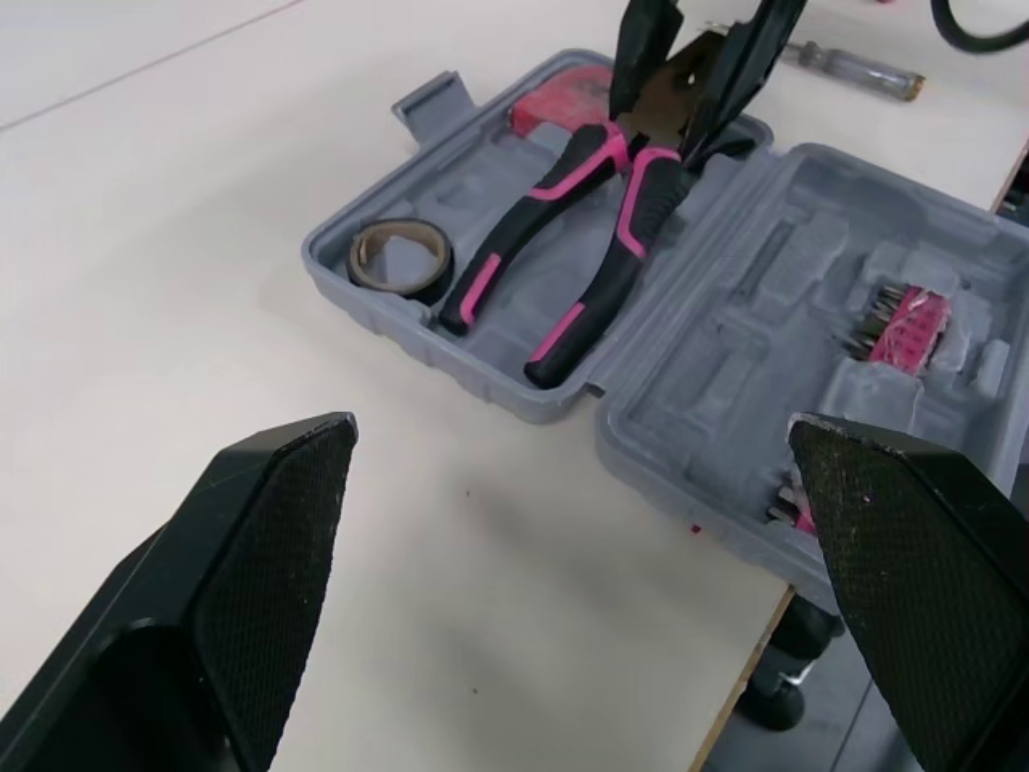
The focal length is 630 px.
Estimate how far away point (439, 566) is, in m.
0.186
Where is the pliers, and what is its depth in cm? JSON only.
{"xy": [727, 76], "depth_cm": 22.1}
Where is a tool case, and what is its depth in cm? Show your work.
Position in the image: (774, 258)
Opposite edges: (402, 100), (1013, 472)
Apparent size = √((1013 - 402)² + (472 - 100)²) = 715 px
Actual size ≈ 26.4 cm
Depth = focal length × actual size / apparent size = 630 × 26.4 / 715 = 23.3 cm
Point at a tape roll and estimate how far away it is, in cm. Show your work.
Position in the image: (426, 288)
Opposite edges: (353, 242), (452, 270)
Apparent size = √((452 - 353)² + (270 - 242)²) = 103 px
Actual size ≈ 4.1 cm
Depth = focal length × actual size / apparent size = 630 × 4.1 / 103 = 25.1 cm
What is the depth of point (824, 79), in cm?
36.2
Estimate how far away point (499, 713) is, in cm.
16.5
